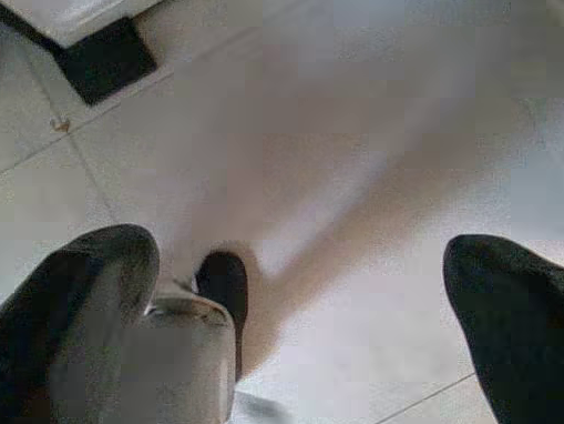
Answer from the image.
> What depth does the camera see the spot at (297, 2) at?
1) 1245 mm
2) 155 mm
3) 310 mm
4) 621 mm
4
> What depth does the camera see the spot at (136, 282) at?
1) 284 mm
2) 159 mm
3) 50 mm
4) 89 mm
4
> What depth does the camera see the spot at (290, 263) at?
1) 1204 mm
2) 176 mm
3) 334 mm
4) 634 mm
4
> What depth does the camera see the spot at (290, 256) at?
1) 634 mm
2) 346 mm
1
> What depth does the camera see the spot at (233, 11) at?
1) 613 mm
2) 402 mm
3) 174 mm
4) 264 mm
1
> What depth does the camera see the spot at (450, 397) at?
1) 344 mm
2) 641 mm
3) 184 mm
2
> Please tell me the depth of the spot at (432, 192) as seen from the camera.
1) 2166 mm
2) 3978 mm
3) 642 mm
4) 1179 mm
3
